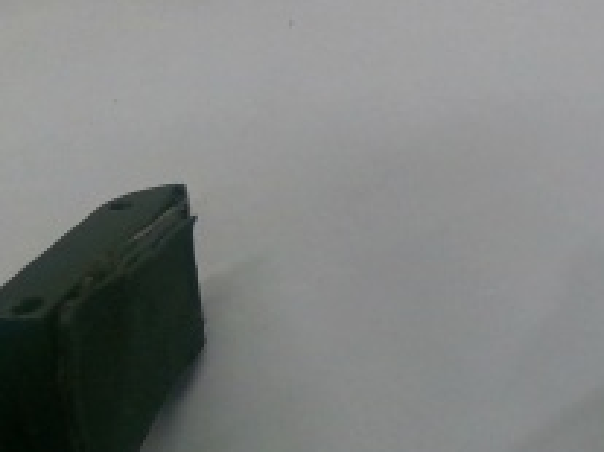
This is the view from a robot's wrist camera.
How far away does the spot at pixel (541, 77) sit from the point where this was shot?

around 131 millimeters

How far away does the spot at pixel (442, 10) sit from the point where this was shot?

around 147 millimeters

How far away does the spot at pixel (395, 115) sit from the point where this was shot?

around 129 millimeters

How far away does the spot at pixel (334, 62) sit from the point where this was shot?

around 140 millimeters

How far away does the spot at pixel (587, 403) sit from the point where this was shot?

around 91 millimeters

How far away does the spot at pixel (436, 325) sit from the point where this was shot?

around 102 millimeters

